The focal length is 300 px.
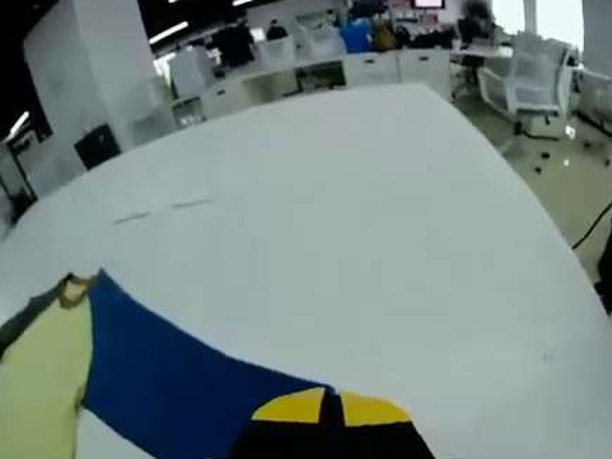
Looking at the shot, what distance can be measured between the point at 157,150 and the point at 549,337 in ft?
3.56

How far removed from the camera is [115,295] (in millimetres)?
339

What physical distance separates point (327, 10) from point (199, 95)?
473.1 centimetres

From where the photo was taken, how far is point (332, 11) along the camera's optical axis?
16.650ft

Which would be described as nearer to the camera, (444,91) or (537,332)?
(537,332)

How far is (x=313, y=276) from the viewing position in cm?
28.3

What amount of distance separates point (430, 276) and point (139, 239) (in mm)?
440

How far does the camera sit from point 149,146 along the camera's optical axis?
40.82 inches

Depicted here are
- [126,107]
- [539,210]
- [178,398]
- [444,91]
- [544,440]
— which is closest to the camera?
[544,440]

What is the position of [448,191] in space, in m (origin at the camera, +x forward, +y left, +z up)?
(0.341, -0.177, 0.052)

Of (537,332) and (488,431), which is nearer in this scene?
(488,431)

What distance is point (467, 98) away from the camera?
117.73 inches

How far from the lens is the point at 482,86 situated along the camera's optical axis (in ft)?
5.13

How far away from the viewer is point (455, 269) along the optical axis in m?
0.24

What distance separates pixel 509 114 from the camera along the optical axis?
1.41 meters

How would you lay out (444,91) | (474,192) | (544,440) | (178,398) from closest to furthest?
(544,440)
(178,398)
(474,192)
(444,91)

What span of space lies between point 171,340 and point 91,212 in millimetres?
636

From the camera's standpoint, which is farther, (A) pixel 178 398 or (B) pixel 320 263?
(B) pixel 320 263

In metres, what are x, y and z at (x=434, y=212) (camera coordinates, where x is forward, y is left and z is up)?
(0.315, -0.145, 0.022)

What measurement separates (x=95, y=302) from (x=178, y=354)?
0.20m

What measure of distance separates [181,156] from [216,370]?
665 millimetres

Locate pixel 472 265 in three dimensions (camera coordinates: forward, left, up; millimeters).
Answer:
(243, -154, -30)

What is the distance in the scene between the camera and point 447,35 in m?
1.79
